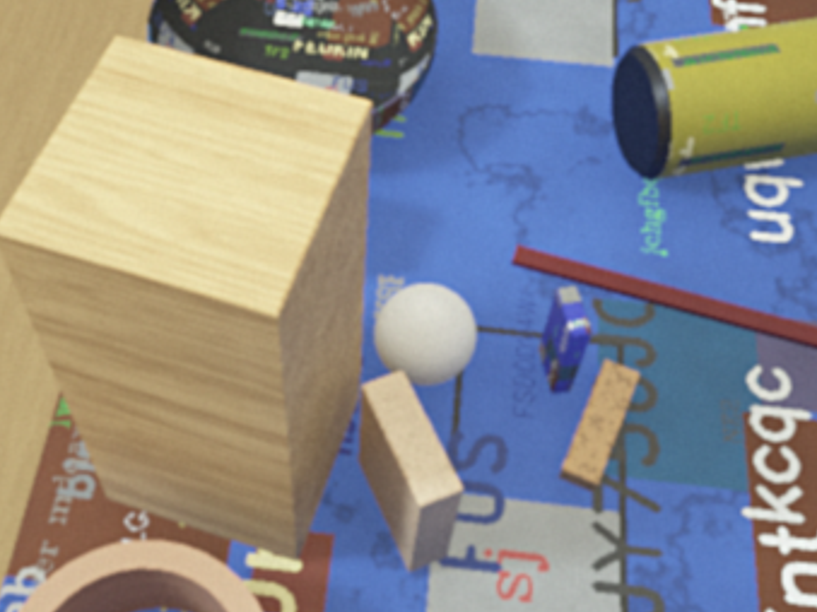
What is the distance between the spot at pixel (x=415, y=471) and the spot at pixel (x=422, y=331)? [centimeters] 8.1 cm
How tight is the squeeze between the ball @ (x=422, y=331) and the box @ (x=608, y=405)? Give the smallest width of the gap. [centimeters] 5.4 cm
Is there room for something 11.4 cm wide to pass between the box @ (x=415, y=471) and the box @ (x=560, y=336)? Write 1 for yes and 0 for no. 0
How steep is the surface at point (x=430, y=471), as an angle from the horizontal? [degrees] 0 deg
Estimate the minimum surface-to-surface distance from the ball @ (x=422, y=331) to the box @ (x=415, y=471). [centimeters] 2.4 cm
